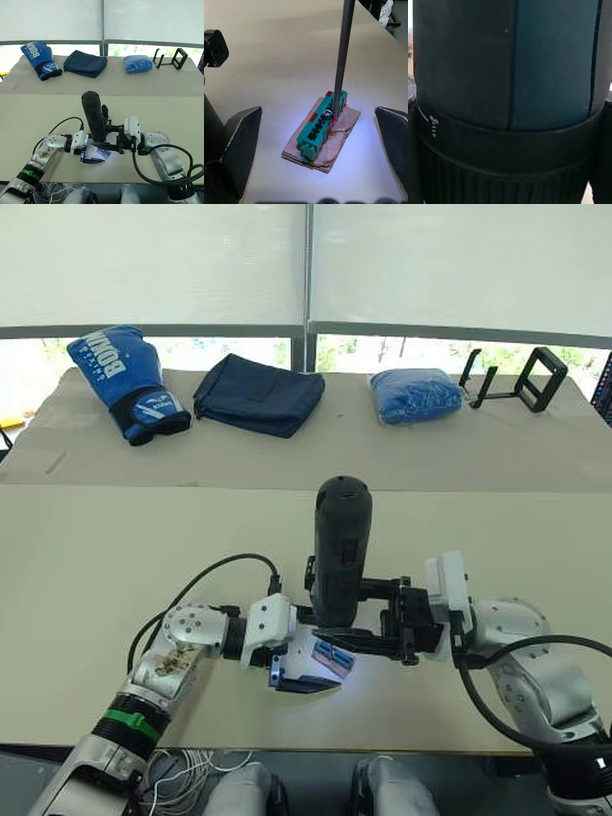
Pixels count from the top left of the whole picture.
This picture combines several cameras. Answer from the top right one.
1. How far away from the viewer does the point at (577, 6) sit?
63 mm.
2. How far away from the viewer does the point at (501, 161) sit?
73 mm.
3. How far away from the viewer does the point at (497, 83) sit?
66 mm.
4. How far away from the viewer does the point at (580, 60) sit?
67 mm.
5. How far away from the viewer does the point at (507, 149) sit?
72 mm.
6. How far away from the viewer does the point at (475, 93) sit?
68 mm.
